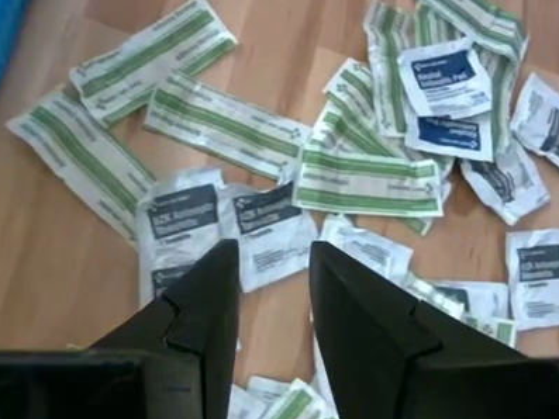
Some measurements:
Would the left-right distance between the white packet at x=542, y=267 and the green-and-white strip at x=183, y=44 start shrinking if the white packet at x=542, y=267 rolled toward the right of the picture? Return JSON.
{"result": "no"}
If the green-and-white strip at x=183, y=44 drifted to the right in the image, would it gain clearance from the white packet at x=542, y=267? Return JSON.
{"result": "no"}
